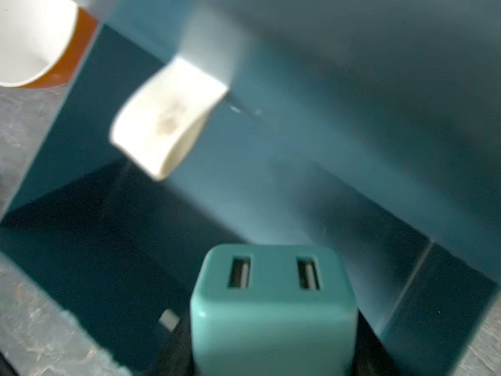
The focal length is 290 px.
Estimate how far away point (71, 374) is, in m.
0.266
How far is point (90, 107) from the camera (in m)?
0.147
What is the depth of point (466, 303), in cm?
9.4
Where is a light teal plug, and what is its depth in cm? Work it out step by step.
Position in the image: (274, 309)
Edge pixels: (191, 328), (356, 328)
Size in the image = 356 - 191 = 165 px
True size: about 3.7 cm
Distance = focal length * true size / size in the image = 290 * 3.7 / 165 = 6.5 cm
